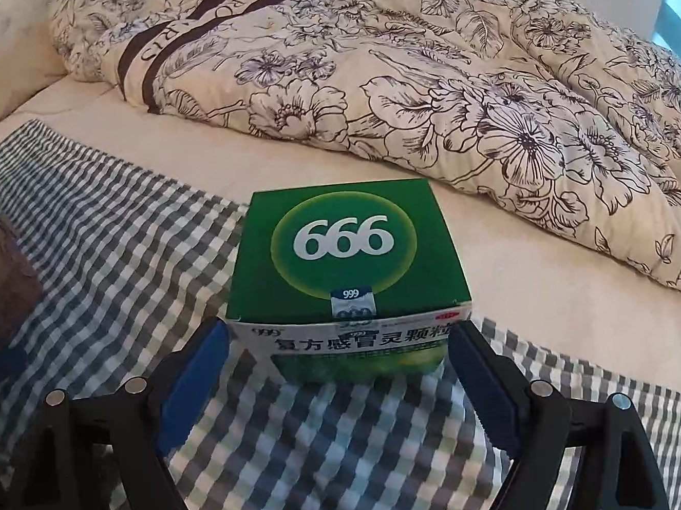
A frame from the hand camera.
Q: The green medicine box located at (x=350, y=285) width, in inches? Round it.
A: 3
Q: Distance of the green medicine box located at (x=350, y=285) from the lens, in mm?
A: 113
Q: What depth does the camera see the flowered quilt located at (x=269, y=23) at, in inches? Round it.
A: 16
